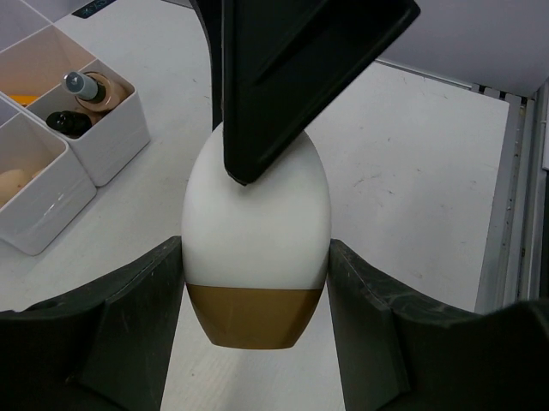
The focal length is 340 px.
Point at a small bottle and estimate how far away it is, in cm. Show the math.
Location: (98, 93)
Endpoints: (84, 106), (102, 74)
Span in pixels = sqrt((102 - 84)**2 + (106 - 74)**2) = 37 px
Physical span ~ 3.5 cm
Distance = focal length * physical span / span in pixels = 340 * 3.5 / 37 = 32.2 cm
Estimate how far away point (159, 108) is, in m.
0.440
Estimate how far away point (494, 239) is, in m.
0.344
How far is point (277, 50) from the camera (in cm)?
10.8
